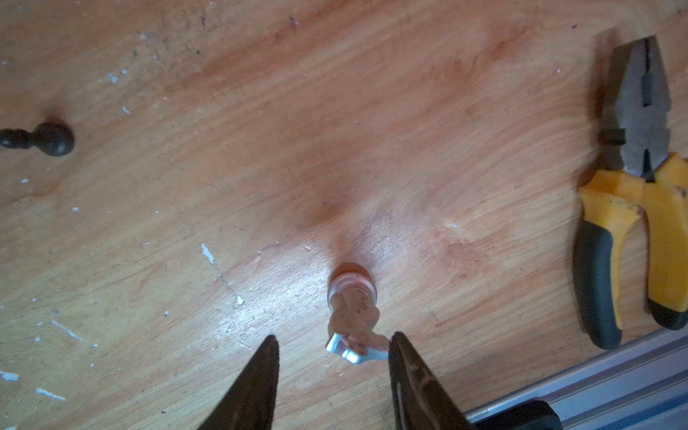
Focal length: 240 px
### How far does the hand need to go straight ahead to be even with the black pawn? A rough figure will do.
2 inches

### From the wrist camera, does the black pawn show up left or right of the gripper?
left

